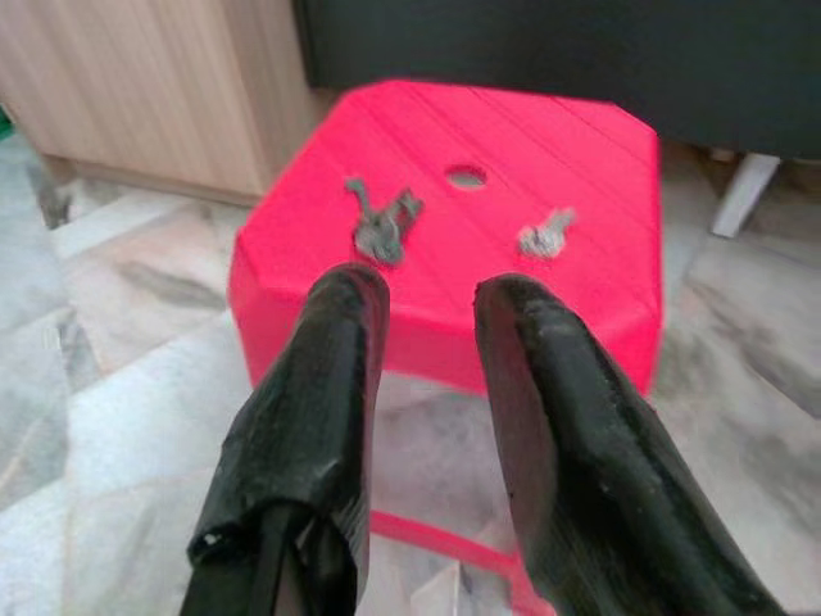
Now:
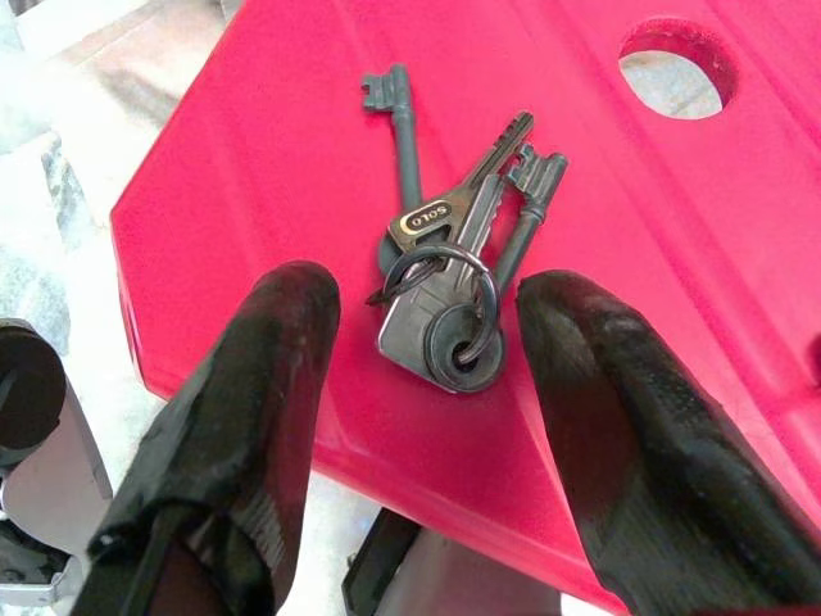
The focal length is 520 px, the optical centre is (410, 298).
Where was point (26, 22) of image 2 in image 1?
[57, 234]
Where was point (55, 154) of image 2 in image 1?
[70, 321]
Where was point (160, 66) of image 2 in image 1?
[165, 256]
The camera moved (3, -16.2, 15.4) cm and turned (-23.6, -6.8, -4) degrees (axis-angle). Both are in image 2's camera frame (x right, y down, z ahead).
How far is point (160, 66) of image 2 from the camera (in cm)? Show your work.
Same point in image 1: (165, 256)
Lens distortion: small
With the camera's turn undone = (165, 256) rotated by (23.6, 6.8, 4) degrees = (222, 10)
Disparity in x = 222 − 160 = 62 px
Pixels from centre = 222 − 410 = -188 px
Depth = (focal length × move right − pixels from centre × move ahead) / disparity = (520 × 3 − (-188) × 15.4) / 62 = (1560 − (-2895.2)) / 62 = 4455.2 / 62 = 71.9 cm
